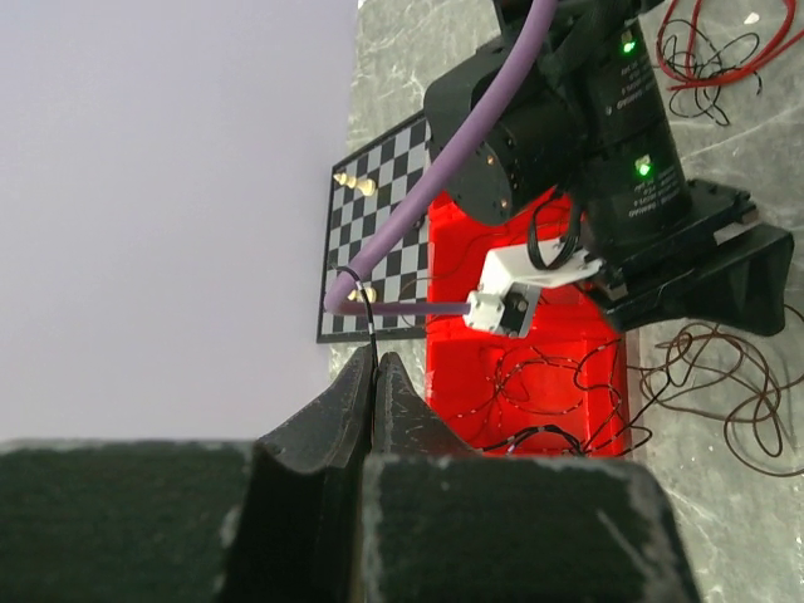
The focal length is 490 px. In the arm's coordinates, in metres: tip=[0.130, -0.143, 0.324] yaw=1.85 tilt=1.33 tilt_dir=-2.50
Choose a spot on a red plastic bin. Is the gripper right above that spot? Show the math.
Red plastic bin: pixel (495, 386)
Going straight down, the gripper lands at: (779, 406)
Error right in the picture: about -0.246 m
Error up in the picture: about 0.030 m
Picture right, in the arm's axes = (cos(yaw), sin(yaw)) = (cos(1.85), sin(1.85)) = (-0.276, 0.961)
Picture up, in the arm's axes = (-sin(yaw), cos(yaw)) = (-0.961, -0.276)
Move = error right * picture right + error up * picture up = -0.246 * (-0.276, 0.961) + 0.030 * (-0.961, -0.276) = (0.039, -0.245) m
Goal = tip + move = (0.130, -0.143) + (0.039, -0.245) = (0.169, -0.388) m
Distance to move = sqrt(0.039^2 + (-0.245)^2) = 0.248 m
Lined up (within 0.02 m)? 0.248 >= 0.02, so no
